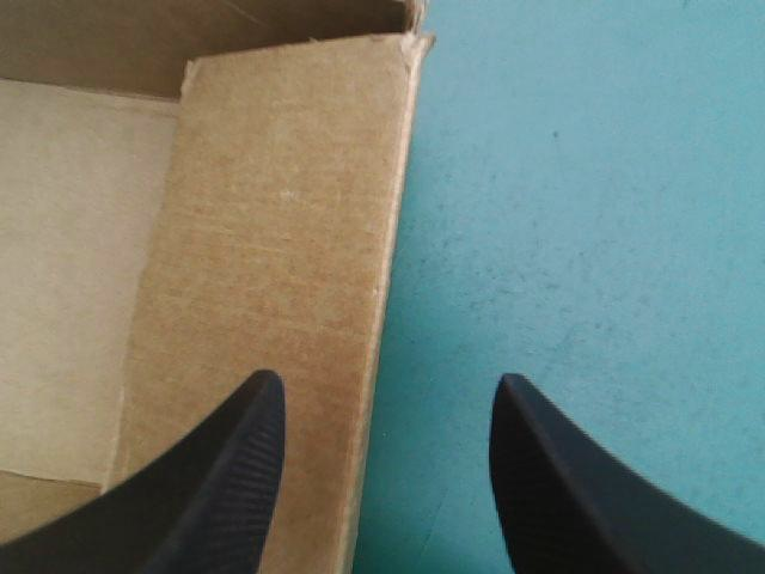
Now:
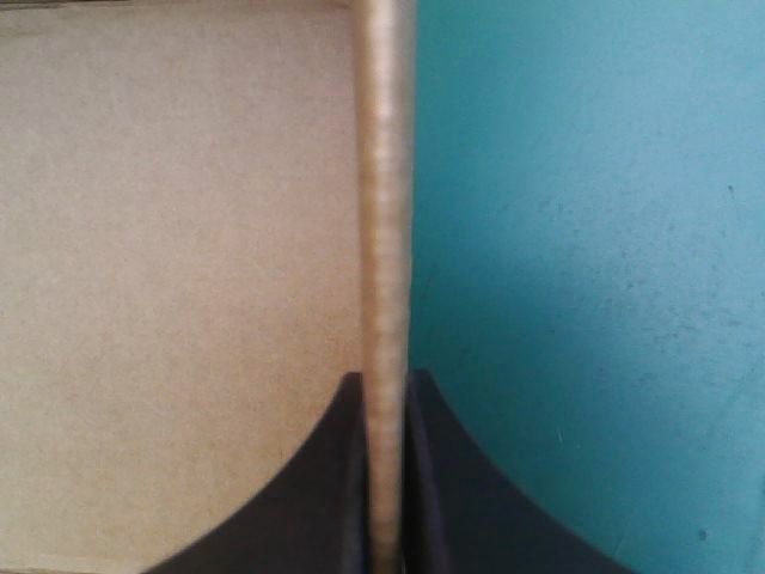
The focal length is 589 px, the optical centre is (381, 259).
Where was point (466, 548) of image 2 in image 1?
on the gripper
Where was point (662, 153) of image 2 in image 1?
[485, 86]
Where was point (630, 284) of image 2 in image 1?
[447, 242]
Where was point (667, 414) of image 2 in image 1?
[483, 389]
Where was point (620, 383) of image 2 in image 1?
[435, 357]
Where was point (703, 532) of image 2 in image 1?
hidden
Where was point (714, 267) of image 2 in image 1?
[534, 223]
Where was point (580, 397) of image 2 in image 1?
[390, 377]
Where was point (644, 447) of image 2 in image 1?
[459, 428]
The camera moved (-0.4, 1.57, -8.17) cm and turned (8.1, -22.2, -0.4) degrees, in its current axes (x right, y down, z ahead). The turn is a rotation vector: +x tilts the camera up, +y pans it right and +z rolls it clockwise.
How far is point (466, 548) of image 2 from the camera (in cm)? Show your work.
Match in image 1: it moves with the camera, so can't triangulate
Depth by eye ≈ 6.3 cm
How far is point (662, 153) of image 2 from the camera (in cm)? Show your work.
Match in image 1: (485, 86)
Lens distortion: small
With the camera's turn undone = (485, 86) rotated by (-8.1, 22.2, 0.4) degrees = (745, 156)
Shift in x = 745 - 662 = 83 px
Pixels from centre = 745 - 381 = 364 px
Depth = (focal length * move right - pixels from centre * move ahead) / shift = (589 * (-0.4) - 364 * (-8.17)) / 83 = (-235.6 - (-2973.88)) / 83 = 2738.28 / 83 = 33.0 cm
